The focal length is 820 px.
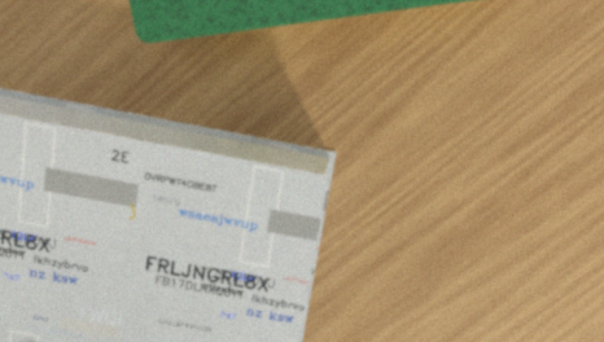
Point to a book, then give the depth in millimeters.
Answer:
(87,297), 236 millimeters

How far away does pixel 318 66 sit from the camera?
9.59 inches

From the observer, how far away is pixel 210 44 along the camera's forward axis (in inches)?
9.67

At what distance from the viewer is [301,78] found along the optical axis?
245 mm

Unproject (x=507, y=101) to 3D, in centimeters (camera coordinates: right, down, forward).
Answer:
(6.1, -2.1, 24.0)

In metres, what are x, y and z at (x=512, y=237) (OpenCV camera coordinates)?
(0.065, 0.021, 0.249)

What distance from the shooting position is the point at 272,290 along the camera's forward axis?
9.03 inches

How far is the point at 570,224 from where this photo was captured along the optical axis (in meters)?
0.25

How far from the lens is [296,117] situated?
248mm

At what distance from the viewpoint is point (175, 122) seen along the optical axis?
9.89 inches

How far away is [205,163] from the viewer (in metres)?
0.22
